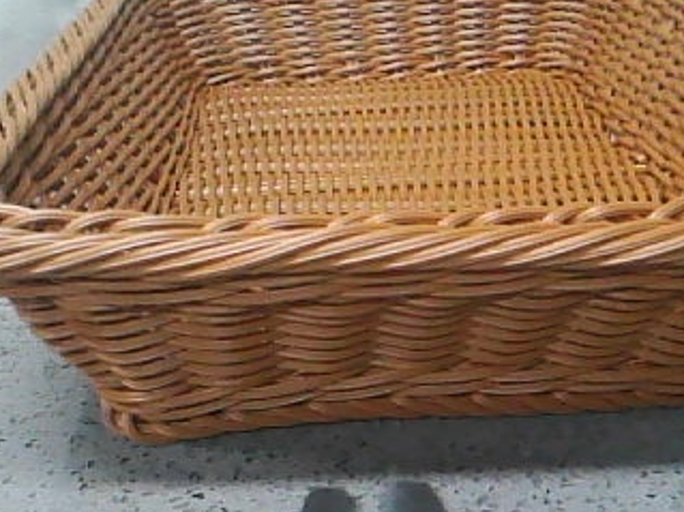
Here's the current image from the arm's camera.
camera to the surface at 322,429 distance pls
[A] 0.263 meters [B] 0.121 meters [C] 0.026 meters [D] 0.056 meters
A
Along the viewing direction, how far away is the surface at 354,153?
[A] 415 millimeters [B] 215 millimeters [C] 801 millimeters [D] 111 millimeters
A
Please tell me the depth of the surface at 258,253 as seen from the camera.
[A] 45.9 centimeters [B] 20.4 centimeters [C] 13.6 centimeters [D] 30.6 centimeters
B
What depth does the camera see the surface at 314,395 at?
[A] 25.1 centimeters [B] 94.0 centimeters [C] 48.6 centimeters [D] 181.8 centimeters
A
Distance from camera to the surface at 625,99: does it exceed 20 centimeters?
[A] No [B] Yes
B
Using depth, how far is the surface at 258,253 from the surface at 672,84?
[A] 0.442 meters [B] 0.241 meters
B
